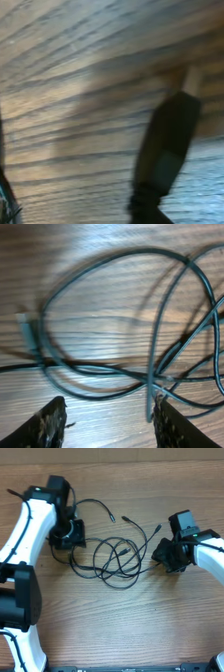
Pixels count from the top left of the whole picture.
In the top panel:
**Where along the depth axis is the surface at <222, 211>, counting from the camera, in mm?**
~119 millimetres

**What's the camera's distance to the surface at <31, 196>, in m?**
~0.143 metres

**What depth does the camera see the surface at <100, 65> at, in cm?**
~11.1 centimetres

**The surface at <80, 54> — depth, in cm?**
~11.1 centimetres

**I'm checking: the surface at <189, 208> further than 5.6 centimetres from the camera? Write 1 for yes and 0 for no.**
1

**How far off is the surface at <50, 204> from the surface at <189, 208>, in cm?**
~6.2 centimetres

